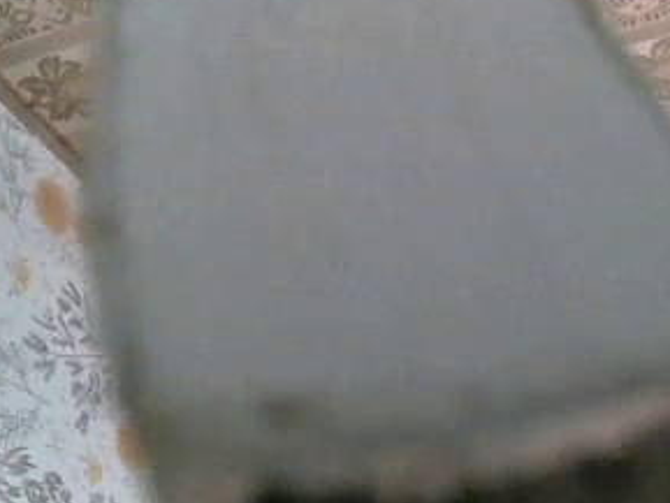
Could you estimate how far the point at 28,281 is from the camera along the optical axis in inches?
23.54

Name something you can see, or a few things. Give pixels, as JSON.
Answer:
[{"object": "dark book", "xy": [404, 170]}]

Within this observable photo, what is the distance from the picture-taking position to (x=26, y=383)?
1.879ft

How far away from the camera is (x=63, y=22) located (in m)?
0.61

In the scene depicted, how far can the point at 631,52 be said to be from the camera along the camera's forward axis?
24.92 inches
